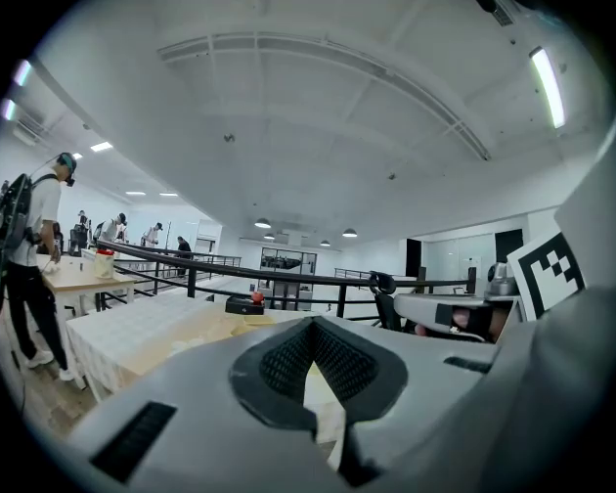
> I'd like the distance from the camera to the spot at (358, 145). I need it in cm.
265 centimeters
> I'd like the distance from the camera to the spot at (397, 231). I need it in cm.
417 centimeters
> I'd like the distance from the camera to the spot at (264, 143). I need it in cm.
279 centimeters
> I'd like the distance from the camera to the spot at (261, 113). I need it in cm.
211 centimeters
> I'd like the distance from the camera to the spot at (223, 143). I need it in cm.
263 centimeters
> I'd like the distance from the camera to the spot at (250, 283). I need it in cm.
767 centimeters
